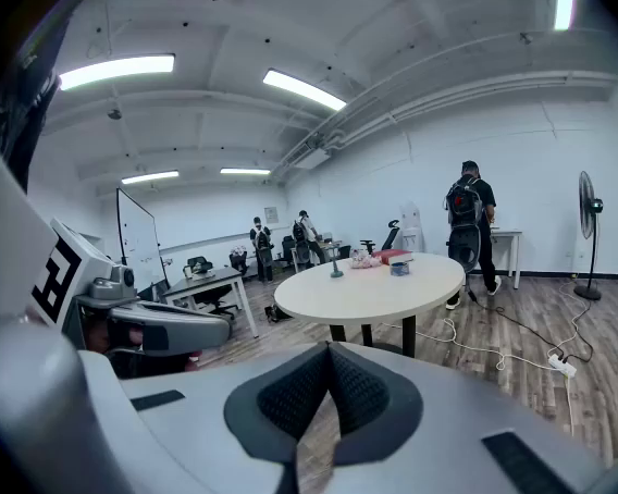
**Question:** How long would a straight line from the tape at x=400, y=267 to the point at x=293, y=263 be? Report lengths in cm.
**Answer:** 479.0 cm.

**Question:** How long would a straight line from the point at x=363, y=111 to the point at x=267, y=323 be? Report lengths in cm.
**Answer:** 427.5 cm.

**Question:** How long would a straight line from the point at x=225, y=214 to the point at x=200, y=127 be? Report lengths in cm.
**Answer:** 258.4 cm.

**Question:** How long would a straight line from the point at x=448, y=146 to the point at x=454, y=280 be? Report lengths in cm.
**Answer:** 300.3 cm.

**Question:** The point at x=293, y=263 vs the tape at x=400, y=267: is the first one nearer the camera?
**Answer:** Nope.

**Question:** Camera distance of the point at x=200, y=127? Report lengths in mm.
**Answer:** 2682 mm.

